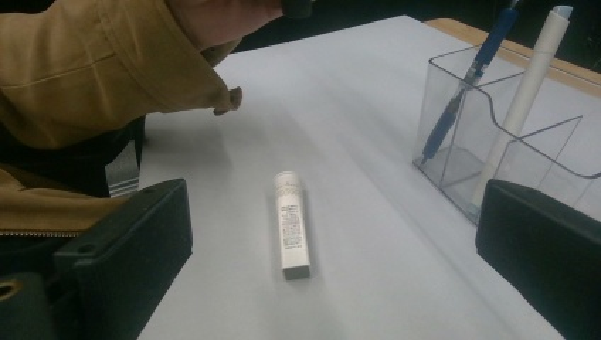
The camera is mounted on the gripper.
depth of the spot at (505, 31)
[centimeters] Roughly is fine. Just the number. 23
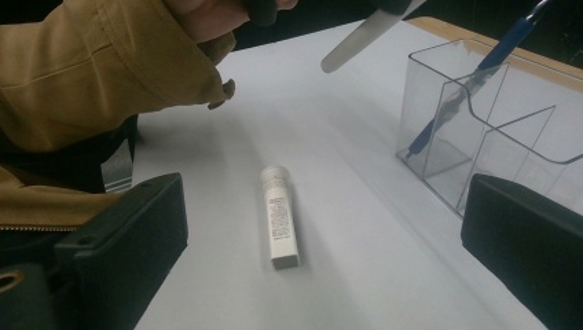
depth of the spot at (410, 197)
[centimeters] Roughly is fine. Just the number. 26
